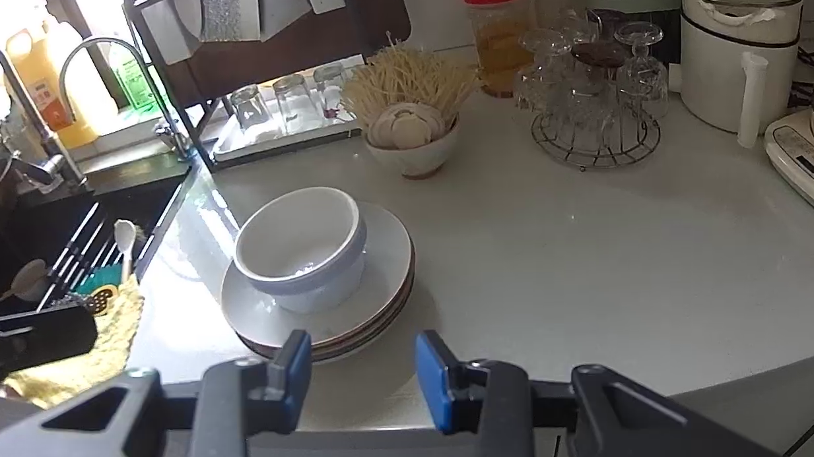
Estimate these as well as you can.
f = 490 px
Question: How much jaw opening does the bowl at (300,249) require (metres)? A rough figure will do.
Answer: 0.12 metres

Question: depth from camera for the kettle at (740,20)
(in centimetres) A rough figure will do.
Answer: 39 centimetres

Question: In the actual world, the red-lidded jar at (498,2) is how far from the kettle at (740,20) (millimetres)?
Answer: 331 millimetres

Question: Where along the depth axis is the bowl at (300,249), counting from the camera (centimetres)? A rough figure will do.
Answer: 48 centimetres

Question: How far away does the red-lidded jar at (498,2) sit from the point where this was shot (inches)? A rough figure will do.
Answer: 24 inches

